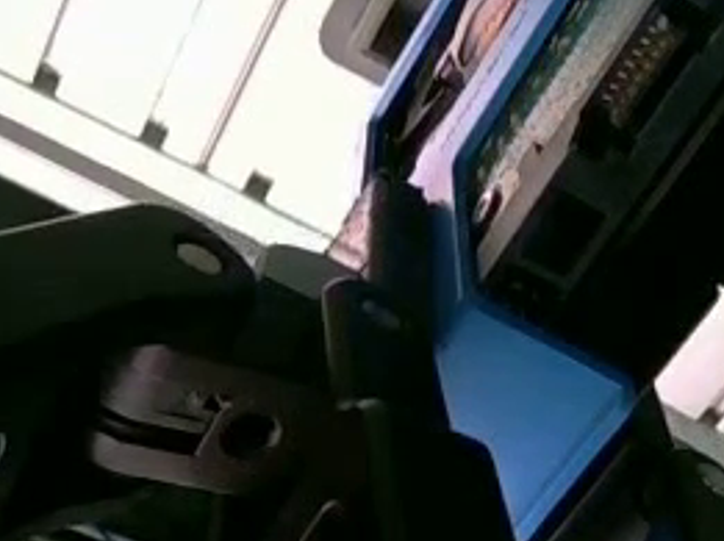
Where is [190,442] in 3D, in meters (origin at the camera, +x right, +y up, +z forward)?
(-0.017, -0.017, 0.107)

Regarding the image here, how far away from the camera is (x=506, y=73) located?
16.0 centimetres

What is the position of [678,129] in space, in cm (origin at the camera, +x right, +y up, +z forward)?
(3.4, 1.5, 11.8)

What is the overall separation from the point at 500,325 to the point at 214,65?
0.903ft

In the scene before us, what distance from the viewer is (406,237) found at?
0.481 feet

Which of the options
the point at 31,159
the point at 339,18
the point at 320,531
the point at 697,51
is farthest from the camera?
the point at 31,159

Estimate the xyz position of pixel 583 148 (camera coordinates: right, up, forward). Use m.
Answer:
(0.025, 0.013, 0.122)

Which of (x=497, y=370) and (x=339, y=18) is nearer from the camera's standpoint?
(x=497, y=370)

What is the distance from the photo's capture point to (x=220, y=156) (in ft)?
1.30

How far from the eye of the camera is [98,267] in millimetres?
101

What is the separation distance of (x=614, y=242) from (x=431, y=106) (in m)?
0.10

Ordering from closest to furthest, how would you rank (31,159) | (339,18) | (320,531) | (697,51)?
(320,531), (697,51), (339,18), (31,159)

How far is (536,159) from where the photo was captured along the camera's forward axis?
0.13 metres

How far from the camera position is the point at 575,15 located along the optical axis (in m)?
0.15

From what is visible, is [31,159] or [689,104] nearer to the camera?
[689,104]

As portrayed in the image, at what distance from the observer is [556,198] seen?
124mm

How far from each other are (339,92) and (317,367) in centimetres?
27.9

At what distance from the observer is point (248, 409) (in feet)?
0.35

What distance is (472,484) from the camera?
9.1 cm

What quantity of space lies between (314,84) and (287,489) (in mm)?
285

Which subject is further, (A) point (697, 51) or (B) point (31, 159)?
(B) point (31, 159)

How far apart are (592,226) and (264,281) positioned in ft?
0.12
